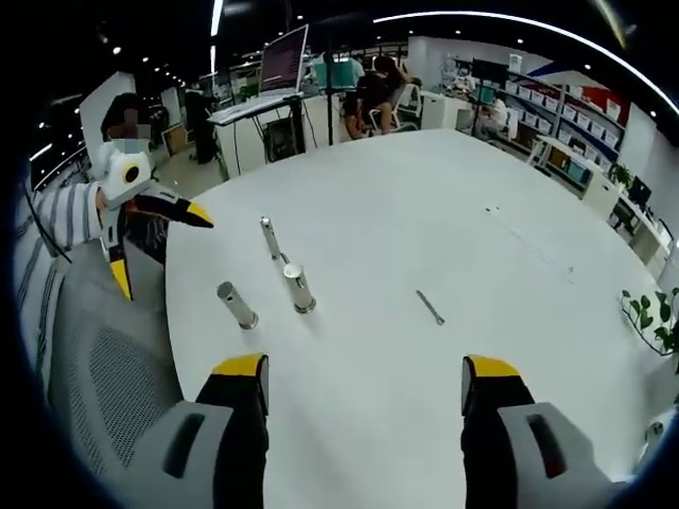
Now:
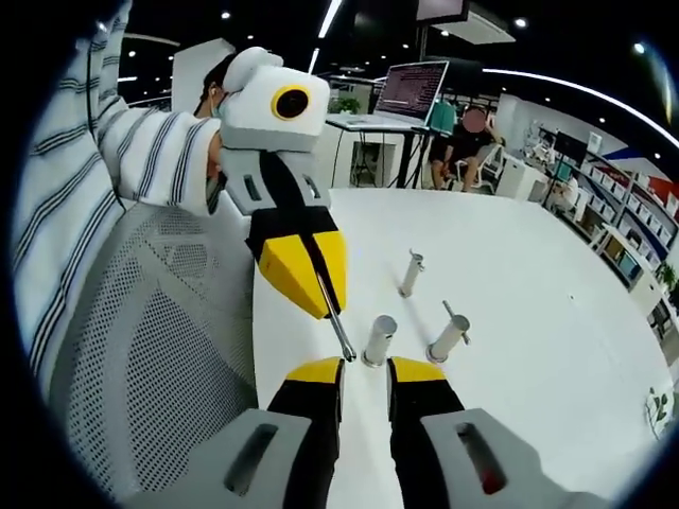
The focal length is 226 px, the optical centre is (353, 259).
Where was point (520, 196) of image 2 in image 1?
[446, 128]
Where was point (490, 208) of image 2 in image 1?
[387, 146]
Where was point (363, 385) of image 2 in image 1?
[244, 346]
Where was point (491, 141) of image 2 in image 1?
[401, 83]
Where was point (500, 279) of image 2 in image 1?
[385, 212]
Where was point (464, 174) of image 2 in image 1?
[379, 121]
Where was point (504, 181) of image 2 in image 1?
[426, 117]
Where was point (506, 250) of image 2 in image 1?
[398, 182]
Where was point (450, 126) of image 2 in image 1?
[352, 81]
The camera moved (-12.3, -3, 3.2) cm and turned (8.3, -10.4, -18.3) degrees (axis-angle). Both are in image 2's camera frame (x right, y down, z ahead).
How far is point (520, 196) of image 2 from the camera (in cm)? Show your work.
Match in image 1: (446, 128)
Lens distortion: too large to triangulate
Depth ≈ 253.0 cm
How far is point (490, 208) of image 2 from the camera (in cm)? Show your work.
Match in image 1: (387, 146)
Lens distortion: too large to triangulate
Depth ≈ 60.5 cm
